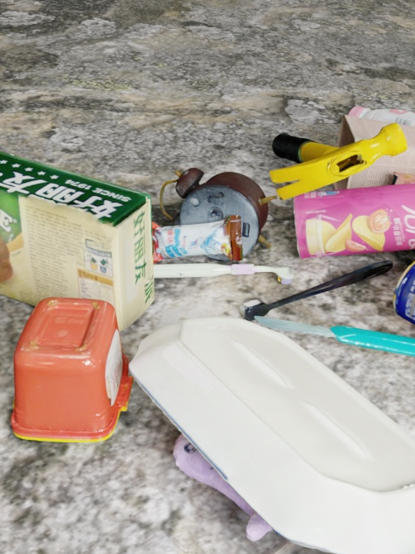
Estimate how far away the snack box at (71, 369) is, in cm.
55.6
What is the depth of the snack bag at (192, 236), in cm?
73.7
